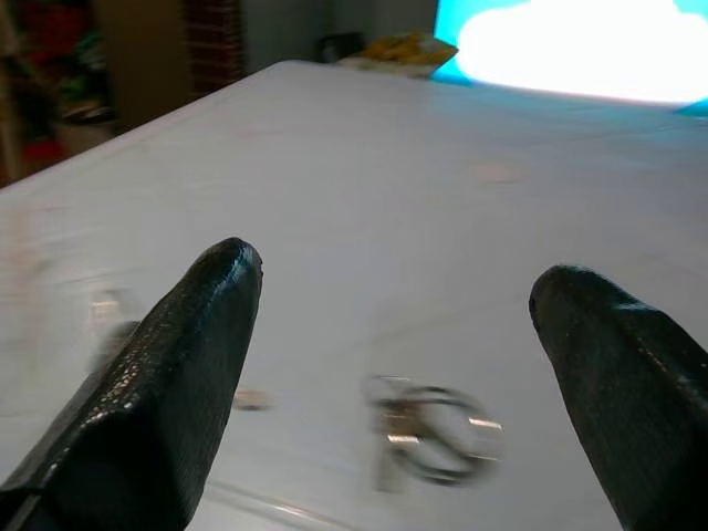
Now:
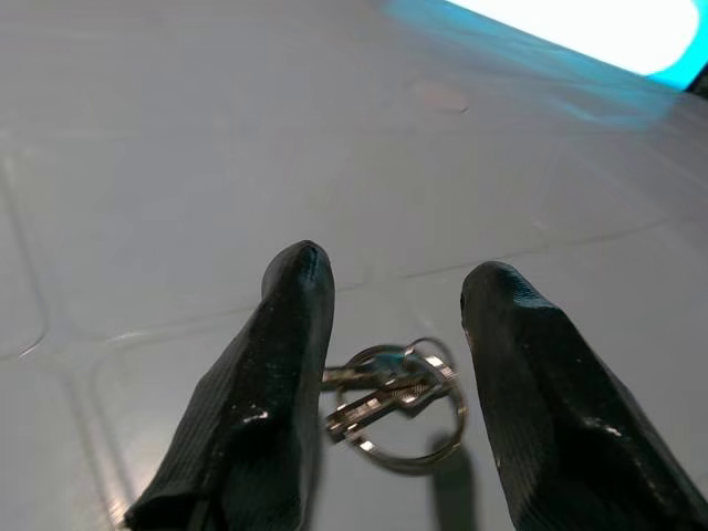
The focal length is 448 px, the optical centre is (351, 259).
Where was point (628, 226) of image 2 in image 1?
[657, 230]
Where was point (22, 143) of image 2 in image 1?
hidden
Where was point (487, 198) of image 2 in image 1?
[526, 231]
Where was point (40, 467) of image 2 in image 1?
[273, 411]
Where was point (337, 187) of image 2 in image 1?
[409, 244]
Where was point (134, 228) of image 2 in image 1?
[286, 291]
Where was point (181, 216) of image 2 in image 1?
[312, 279]
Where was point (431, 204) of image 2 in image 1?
[481, 243]
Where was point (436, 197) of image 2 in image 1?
[484, 238]
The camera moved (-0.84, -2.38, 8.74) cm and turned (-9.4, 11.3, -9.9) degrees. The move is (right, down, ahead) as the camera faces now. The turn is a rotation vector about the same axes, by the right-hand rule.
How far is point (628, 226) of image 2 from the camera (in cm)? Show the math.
Same point in image 1: (657, 230)
Lens distortion: small
Without the rotation = (657, 230) rotated by (9.4, -11.3, 9.9) degrees = (551, 204)
Disparity in x = 551 − 628 = -77 px
Pixels from centre = 551 − 351 = 200 px
Depth = (focal length × move right − pixels from centre × move ahead) ÷ disparity = (448 × (-0.84) − 200 × 8.74) ÷ (-77) = (-376.32 − 1748) ÷ (-77) = -2124.32 ÷ (-77) = 27.6 cm
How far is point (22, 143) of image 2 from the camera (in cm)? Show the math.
Same point in image 1: hidden, so can't triangulate
Estimated depth ≈ 18.7 cm
